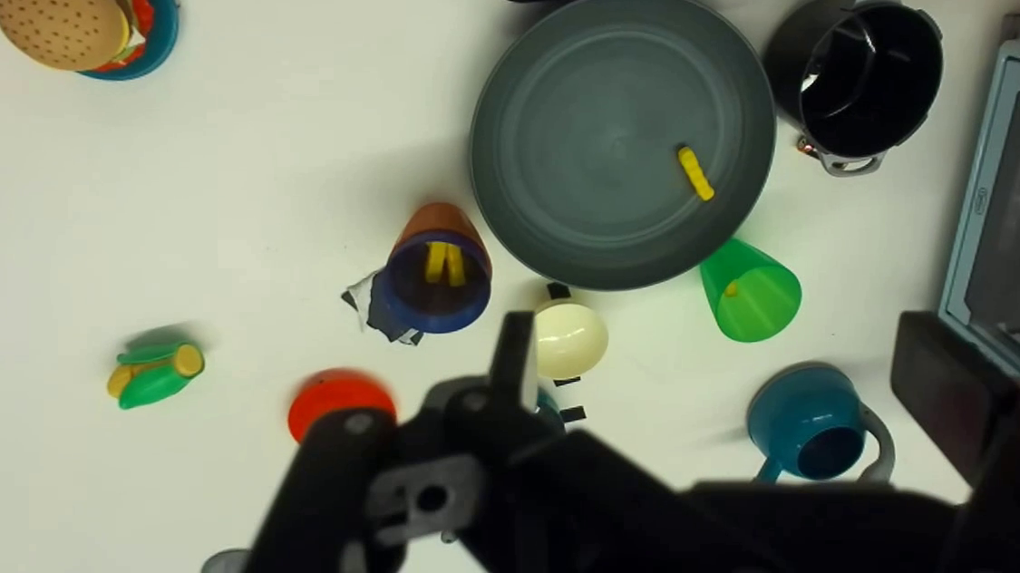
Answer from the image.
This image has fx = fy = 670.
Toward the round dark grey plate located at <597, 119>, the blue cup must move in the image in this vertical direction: up.
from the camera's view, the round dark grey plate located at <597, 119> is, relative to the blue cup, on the right.
